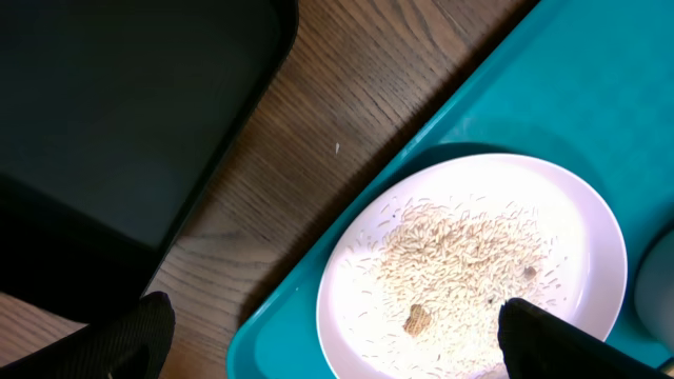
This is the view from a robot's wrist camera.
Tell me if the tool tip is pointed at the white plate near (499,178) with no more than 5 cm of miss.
no
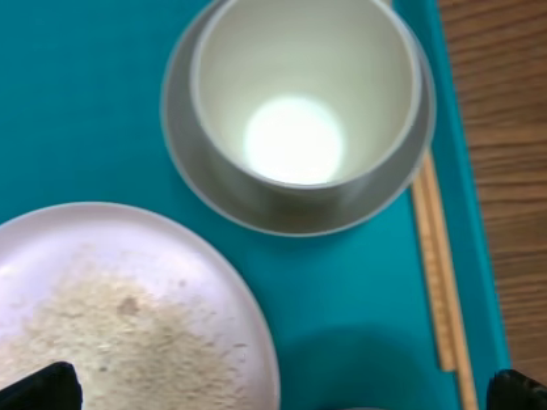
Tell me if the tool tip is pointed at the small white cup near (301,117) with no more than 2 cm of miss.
no
